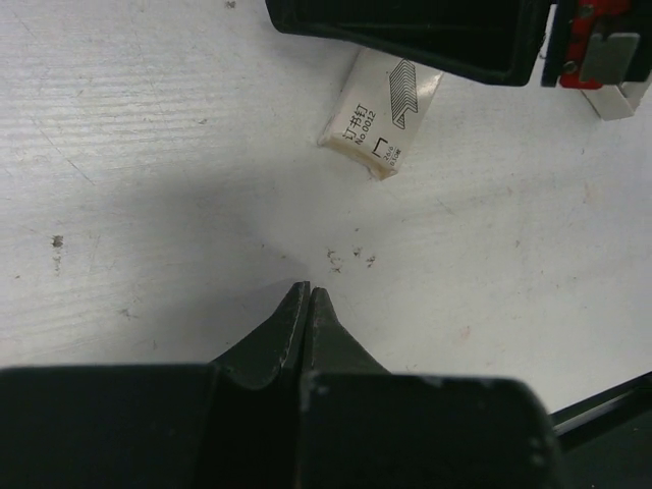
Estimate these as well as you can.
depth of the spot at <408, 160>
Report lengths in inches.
6.6 in or so.

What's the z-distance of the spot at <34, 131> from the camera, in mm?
Roughly 121 mm.

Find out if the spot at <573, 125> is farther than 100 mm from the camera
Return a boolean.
True

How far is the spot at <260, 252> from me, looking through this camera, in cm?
It's roughly 15.3 cm from the lens.

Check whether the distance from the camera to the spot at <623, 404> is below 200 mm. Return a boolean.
False

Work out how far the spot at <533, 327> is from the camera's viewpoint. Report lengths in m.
It's 0.213 m away.

